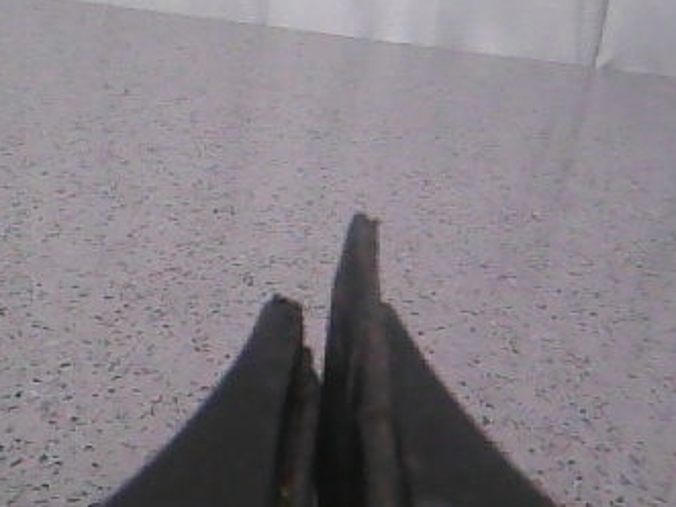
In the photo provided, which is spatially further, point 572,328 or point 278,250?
point 278,250

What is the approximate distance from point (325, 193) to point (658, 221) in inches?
6.22

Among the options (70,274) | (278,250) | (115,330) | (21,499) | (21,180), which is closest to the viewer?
(21,499)

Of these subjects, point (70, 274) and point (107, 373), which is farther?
point (70, 274)

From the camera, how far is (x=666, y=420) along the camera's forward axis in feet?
1.045

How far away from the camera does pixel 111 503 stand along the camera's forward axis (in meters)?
0.078

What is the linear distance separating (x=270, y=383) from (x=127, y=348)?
0.224 metres

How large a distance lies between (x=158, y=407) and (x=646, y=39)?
591 mm

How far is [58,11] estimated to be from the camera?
2.318 ft

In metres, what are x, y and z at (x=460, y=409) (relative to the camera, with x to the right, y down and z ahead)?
(0.011, 0.014, 0.096)

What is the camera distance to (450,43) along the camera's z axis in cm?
76.4

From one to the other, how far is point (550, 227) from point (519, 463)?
0.182 metres

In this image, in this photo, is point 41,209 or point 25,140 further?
point 25,140

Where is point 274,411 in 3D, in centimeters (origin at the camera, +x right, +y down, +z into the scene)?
(-0.6, 1.4, 9.3)

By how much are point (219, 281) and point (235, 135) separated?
0.162m

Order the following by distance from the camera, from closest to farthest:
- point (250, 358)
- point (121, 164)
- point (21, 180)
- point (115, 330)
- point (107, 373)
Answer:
point (250, 358), point (107, 373), point (115, 330), point (21, 180), point (121, 164)

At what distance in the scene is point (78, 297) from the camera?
34.1 centimetres

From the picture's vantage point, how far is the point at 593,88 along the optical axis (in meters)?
0.703

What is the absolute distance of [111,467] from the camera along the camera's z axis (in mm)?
264

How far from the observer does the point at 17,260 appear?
35.9 centimetres

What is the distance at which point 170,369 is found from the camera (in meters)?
0.309

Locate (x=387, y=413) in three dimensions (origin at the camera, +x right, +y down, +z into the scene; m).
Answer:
(0.004, 0.014, 0.092)

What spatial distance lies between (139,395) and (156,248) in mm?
98
